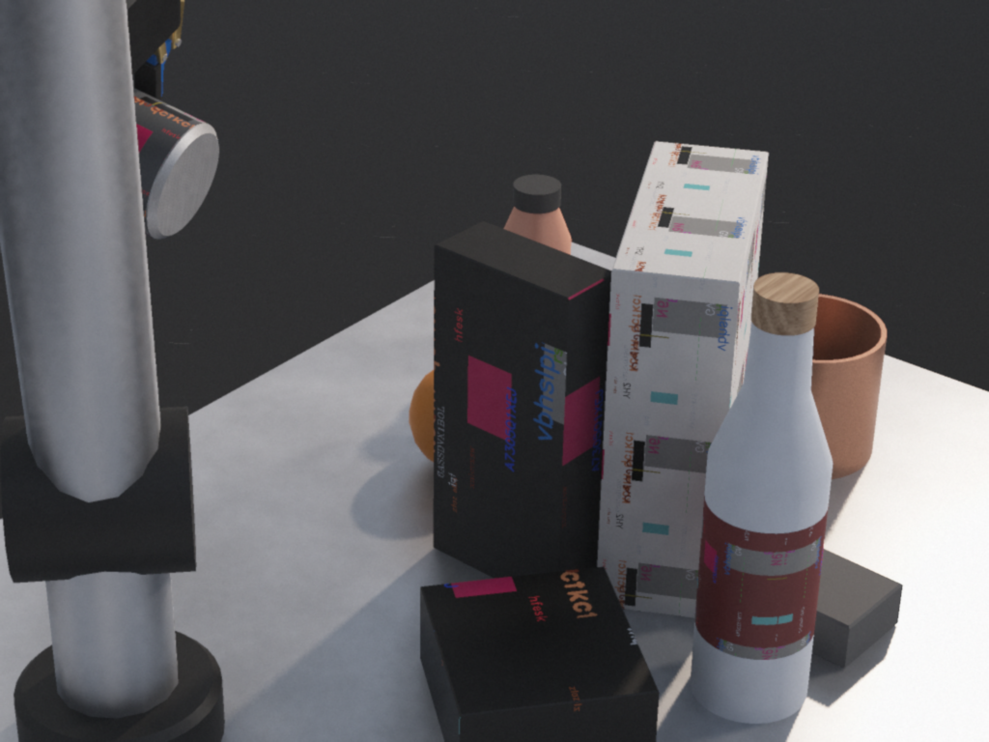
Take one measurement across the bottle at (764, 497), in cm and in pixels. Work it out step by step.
Physical size ≈ 5.8 cm
Edge pixels: (705, 491), (827, 504)
Size in the image = sqrt((827 - 705)^2 + (504 - 491)^2) = 123 px
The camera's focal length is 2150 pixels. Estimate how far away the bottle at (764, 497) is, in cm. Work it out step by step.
Distance from the camera = focal length * physical size / size in the image = 2150 * 5.8 / 123 = 101.4 cm
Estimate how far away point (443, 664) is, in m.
1.040
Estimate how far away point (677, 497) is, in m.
1.117
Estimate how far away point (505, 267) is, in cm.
109.1
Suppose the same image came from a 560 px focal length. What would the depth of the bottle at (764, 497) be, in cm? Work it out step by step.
Distance from the camera = focal length * physical size / size in the image = 560 * 5.8 / 123 = 26.4 cm
